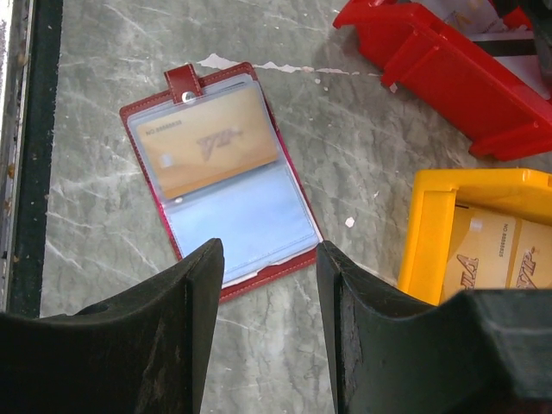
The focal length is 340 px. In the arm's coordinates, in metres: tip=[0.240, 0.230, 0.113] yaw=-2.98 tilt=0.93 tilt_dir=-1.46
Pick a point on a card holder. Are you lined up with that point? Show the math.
Card holder: at (250, 204)
Going straight down, the gripper lands at: (269, 234)
Error right in the image: about -0.014 m
Error up in the image: about 0.021 m
Image right, in the arm's axes = (cos(yaw), sin(yaw)) = (cos(-2.98), sin(-2.98)) = (-0.987, -0.161)
Image up, in the arm's axes = (-sin(yaw), cos(yaw)) = (0.161, -0.987)
Move = error right * image right + error up * image up = -0.014 * (-0.987, -0.161) + 0.021 * (0.161, -0.987) = (0.017, -0.018) m
Goal = tip + move = (0.240, 0.230) + (0.017, -0.018) = (0.257, 0.212) m
Length of the move = sqrt(0.017^2 + (-0.018)^2) = 0.025 m
Lined up (within 0.02 m)? 0.025 >= 0.02, so no
